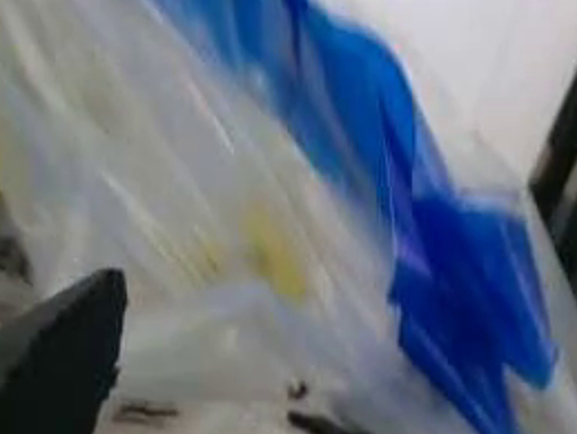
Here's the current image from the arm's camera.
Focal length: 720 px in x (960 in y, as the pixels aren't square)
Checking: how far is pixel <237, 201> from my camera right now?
22.9 cm
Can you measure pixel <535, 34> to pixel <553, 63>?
4.6 cm
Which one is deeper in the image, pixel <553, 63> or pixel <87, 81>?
Pixel <553, 63>
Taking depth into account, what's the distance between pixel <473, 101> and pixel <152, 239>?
39.8 cm
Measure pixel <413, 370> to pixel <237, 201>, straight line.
6.7 cm
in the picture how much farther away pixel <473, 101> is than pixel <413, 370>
35.8 cm
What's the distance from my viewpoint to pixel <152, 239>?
23.2 cm
